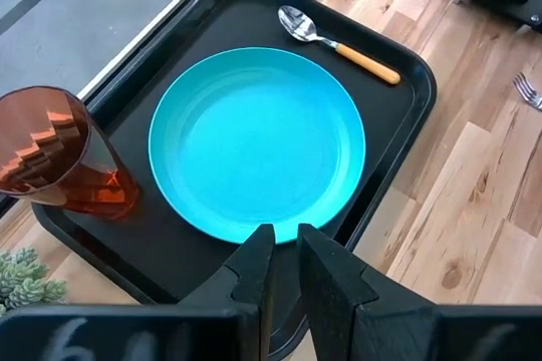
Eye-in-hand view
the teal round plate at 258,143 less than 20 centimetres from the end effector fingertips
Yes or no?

No

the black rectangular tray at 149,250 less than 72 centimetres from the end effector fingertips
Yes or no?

Yes

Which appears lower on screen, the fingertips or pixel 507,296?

Pixel 507,296

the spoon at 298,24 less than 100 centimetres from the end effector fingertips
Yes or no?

Yes

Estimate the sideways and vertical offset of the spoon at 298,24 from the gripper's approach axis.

Right 4.4 centimetres and up 11.1 centimetres

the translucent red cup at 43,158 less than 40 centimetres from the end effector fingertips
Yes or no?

Yes

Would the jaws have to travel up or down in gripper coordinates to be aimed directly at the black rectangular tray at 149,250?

Down

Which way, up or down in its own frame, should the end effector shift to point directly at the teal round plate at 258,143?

Down

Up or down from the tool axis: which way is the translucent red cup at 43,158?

Down

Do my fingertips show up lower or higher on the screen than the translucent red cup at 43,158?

Lower

